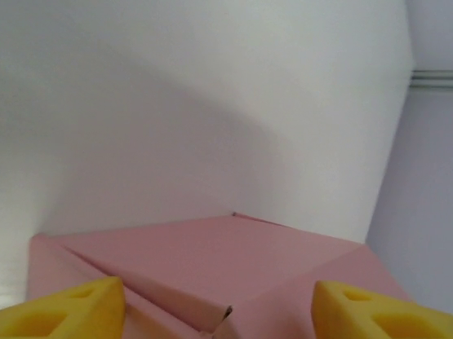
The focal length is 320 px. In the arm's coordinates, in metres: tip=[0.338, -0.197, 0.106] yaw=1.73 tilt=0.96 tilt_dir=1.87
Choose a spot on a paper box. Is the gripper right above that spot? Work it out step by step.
Paper box: at (206, 266)
Where the gripper would land: (225, 294)
Gap right in the picture ≈ 0.012 m (measured parallel to the ground, though from here the point appears left of the landing spot)
Gap up in the picture ≈ -0.005 m (measured parallel to the ground, though from here the point appears above the landing spot)
Picture right, in the arm's axes = (cos(yaw), sin(yaw)) = (cos(1.73), sin(1.73)) = (-0.159, 0.987)
Picture up, in the arm's axes = (-sin(yaw), cos(yaw)) = (-0.987, -0.159)
Move = gap right × picture right + gap up × picture up = 0.012 × (-0.159, 0.987) + (-0.005) × (-0.987, -0.159) = (0.003, 0.013) m
New position = tip + move = (0.338, -0.197) + (0.003, 0.013) = (0.341, -0.184) m
Distance to move = √(0.003² + 0.013²) = 0.013 m
Lined up (within 0.02 m)? 0.013 < 0.02, so yes
